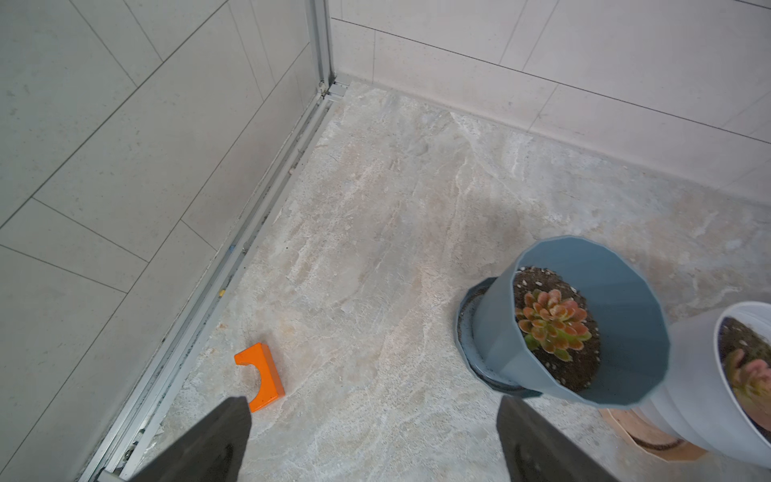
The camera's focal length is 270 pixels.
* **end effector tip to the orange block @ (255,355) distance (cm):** 24
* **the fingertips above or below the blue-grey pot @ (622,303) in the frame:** below
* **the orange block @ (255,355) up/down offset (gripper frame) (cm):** down 13
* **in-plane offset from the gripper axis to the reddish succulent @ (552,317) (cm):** right 17, down 8
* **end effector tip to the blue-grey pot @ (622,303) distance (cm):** 30
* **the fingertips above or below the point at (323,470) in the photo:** above
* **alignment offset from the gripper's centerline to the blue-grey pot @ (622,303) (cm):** right 24, down 7
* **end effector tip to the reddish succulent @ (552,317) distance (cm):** 23
